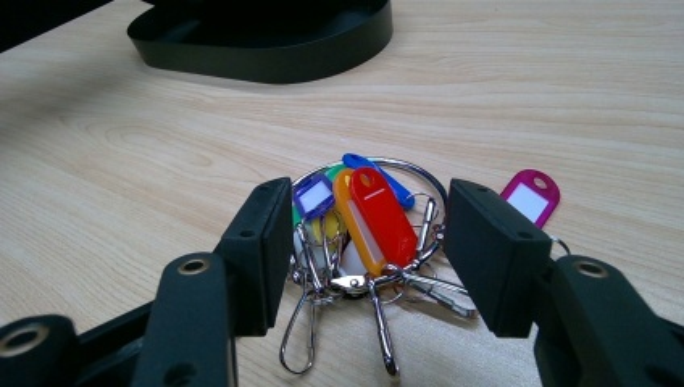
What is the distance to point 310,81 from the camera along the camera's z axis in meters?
0.277

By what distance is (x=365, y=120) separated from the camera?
0.228 meters

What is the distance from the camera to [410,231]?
14.8 cm

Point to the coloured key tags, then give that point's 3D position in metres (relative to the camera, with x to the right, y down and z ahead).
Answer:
(375, 218), at (0.014, 0.010, 0.142)

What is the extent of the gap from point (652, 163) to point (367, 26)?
198 millimetres

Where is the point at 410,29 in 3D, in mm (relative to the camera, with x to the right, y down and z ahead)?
(61, -145, 309)

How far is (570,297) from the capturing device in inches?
2.41

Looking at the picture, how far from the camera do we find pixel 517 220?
7.9 cm

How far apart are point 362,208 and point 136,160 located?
184mm

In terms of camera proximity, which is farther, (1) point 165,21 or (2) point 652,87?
(1) point 165,21

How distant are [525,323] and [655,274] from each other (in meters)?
0.092

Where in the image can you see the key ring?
(379, 171)

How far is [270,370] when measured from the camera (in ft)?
0.424

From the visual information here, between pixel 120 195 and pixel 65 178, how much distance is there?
0.062 metres

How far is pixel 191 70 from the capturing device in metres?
0.325

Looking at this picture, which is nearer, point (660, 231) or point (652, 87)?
point (660, 231)

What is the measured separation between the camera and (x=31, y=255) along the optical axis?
0.195 m

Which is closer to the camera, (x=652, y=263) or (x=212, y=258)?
(x=212, y=258)

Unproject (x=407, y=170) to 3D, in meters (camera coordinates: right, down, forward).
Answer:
(0.035, -0.012, 0.187)
